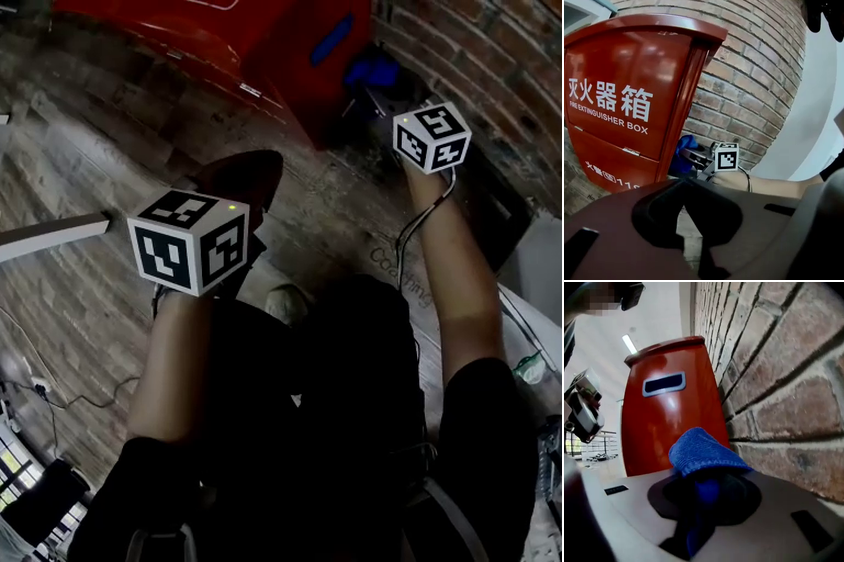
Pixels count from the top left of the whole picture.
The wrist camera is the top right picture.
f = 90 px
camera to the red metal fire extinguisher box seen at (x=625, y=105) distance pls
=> 9.3 cm
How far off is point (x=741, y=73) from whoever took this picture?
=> 29.3 cm
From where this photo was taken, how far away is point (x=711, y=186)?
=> 8.3 cm
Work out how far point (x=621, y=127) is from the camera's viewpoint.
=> 11.0 cm
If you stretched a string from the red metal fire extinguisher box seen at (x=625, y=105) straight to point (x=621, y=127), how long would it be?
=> 4.2 cm
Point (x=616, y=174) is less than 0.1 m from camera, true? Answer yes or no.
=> no
